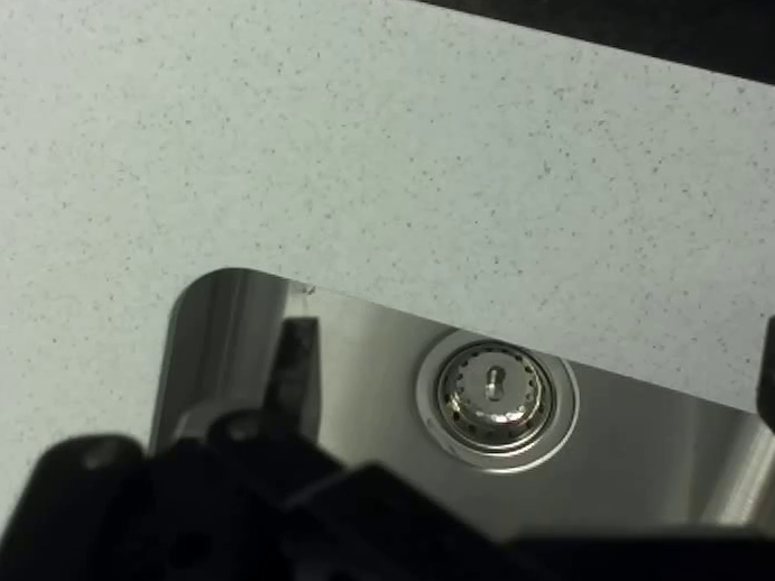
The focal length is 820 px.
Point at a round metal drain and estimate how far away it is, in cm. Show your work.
Location: (496, 395)
Edge pixels: (417, 383), (571, 428)
Size in the image = √((571 − 417)² + (428 − 383)²) = 160 px
Physical size ≈ 11.6 cm
Depth = focal length × physical size ÷ size in the image = 820 × 11.6 ÷ 160 = 59.5 cm
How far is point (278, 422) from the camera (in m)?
0.12
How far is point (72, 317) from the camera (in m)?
0.47
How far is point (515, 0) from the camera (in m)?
1.32
